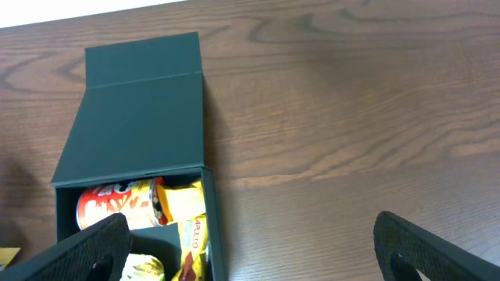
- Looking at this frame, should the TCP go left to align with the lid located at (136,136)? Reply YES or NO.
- YES.
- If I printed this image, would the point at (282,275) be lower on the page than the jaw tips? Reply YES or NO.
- YES.
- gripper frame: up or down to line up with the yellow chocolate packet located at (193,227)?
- You'd move down.
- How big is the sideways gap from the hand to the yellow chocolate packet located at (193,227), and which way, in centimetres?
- It's 8.0 cm left.
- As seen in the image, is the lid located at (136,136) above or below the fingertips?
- The lid located at (136,136) appears above the fingertips in the image.
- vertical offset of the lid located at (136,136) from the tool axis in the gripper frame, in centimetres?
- The gripper should go 7.5 cm down.
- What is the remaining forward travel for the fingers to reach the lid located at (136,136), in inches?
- Approx. 10.0 in.
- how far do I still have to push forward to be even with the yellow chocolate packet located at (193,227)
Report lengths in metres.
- 0.208 m or so.
